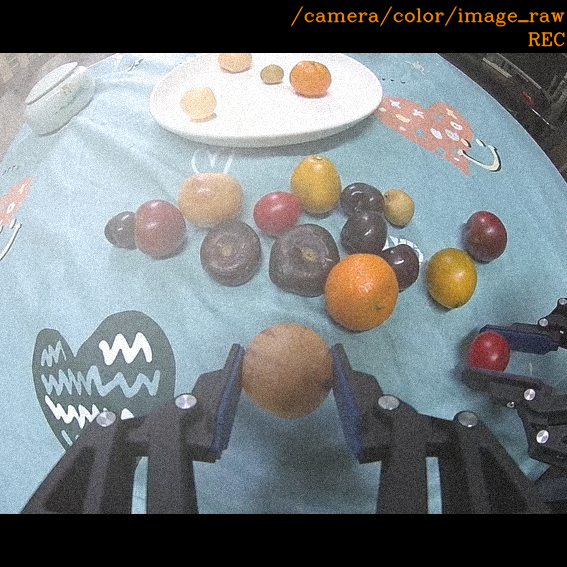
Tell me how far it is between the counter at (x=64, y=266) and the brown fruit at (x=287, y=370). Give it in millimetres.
209 mm

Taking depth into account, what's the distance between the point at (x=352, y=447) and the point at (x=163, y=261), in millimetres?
167 mm

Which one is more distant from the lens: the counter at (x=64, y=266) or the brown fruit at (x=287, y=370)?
The counter

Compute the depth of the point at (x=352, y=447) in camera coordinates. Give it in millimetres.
71 mm

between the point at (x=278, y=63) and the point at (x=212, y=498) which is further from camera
The point at (x=278, y=63)

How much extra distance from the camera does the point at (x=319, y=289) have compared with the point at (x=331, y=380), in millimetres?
57 mm

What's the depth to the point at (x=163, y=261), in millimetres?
182 mm

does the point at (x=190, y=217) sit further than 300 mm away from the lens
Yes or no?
No

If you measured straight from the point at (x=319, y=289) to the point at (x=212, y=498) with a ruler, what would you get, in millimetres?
147 mm

